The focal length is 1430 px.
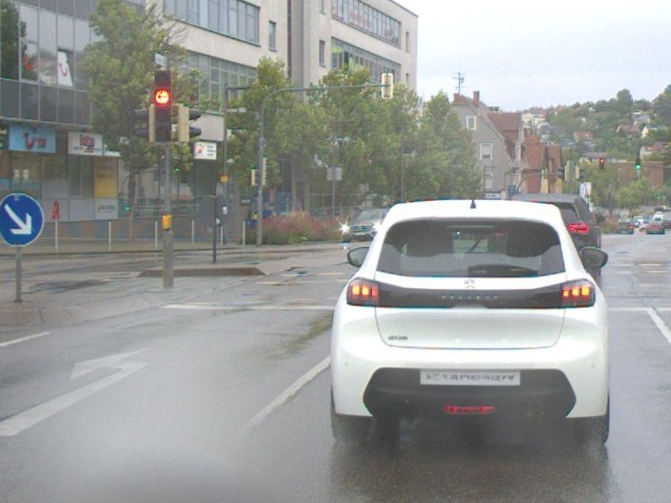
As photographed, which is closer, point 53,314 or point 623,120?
point 623,120

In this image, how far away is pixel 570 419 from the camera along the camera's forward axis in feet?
26.0

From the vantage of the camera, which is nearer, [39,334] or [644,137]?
[644,137]

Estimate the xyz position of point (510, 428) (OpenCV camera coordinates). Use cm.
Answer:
(101, 97, 821)

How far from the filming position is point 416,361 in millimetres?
7919

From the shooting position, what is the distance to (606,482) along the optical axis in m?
7.64

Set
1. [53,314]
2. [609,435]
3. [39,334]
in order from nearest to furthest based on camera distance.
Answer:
1. [609,435]
2. [39,334]
3. [53,314]

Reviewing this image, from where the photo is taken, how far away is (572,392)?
307 inches

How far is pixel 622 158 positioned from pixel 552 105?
497mm

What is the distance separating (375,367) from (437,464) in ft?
2.00

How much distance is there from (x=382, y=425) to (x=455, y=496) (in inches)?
26.9

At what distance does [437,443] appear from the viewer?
25.9ft

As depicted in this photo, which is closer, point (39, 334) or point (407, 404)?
point (407, 404)

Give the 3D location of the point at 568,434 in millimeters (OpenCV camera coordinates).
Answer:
(1272, 955, 7750)

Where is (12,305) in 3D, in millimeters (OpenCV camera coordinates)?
(-3679, 578, 16946)

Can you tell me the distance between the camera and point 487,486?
7.84 m

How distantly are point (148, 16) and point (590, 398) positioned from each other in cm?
5274

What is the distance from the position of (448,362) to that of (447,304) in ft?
1.09

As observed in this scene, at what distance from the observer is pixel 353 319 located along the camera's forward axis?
8.15 m

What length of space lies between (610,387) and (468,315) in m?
0.89

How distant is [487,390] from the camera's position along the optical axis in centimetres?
793

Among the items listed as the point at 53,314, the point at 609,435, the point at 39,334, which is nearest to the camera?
the point at 609,435

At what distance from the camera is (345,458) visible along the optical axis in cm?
814
